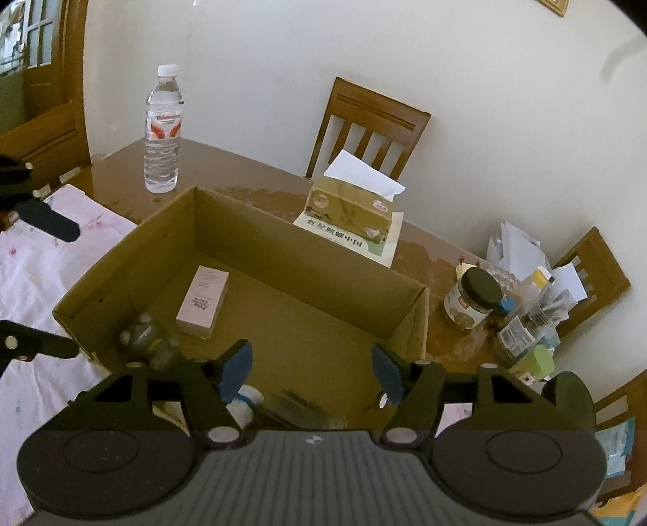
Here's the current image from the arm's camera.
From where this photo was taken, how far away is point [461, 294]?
39.9 centimetres
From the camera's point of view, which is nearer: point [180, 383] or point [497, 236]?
Point [180, 383]
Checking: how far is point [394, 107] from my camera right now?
96.0 centimetres
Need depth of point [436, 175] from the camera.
110.1 centimetres
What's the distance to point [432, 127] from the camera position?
98.6 centimetres
